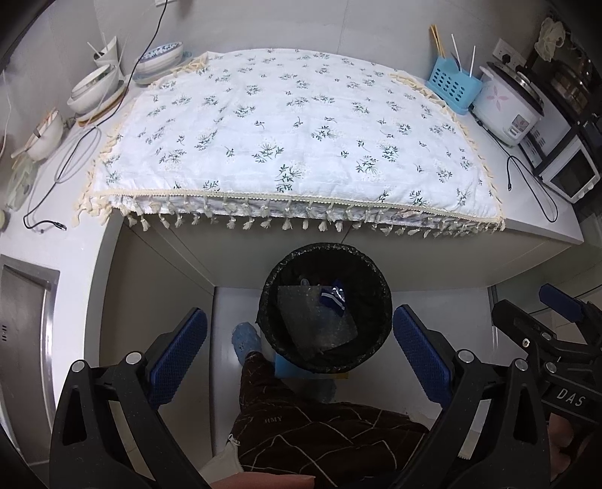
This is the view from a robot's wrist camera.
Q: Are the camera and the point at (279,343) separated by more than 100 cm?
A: No.
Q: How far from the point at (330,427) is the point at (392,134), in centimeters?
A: 48.9 cm.
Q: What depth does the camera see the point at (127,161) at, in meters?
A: 0.307 m.
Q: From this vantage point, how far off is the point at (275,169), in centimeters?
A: 31.5 cm.
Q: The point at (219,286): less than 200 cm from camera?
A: Yes.
